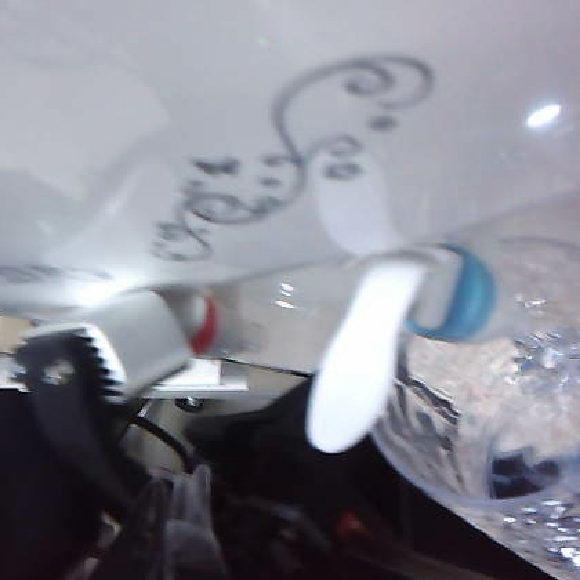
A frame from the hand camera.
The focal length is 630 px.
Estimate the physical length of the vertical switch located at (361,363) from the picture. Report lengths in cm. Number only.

4.9

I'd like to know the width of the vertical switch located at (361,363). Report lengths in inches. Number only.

0.7

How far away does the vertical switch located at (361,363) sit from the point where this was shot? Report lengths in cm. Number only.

14.8

